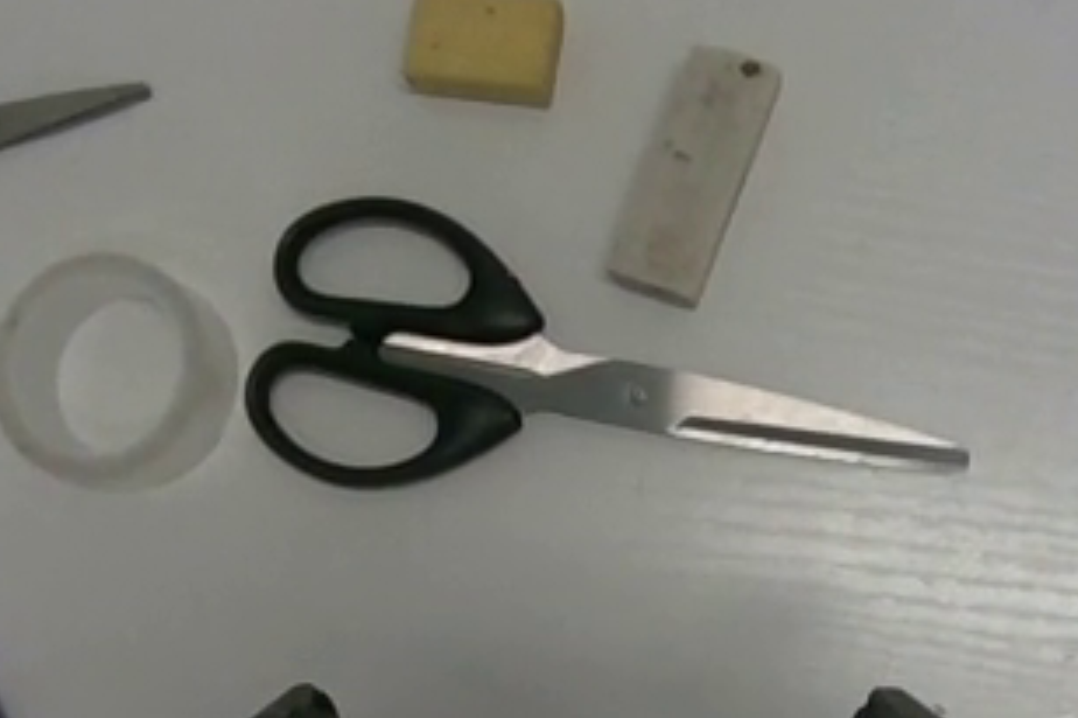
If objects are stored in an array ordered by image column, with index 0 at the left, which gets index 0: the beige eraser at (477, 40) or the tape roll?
The tape roll.
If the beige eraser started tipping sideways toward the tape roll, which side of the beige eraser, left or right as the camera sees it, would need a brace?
Left.
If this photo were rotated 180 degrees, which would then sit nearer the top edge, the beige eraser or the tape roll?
The tape roll.
